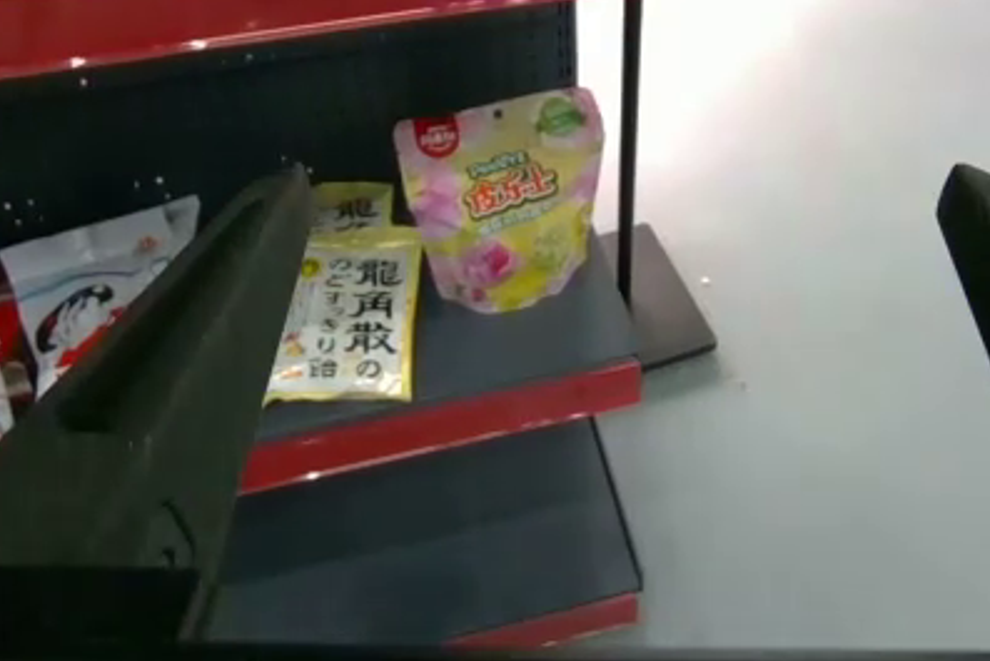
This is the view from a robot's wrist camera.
- Ignore everything else; how wide is the snack bags, in millimeters?
- 156 millimeters
- What's the depth of the snack bags in this frame, in millimeters?
- 684 millimeters
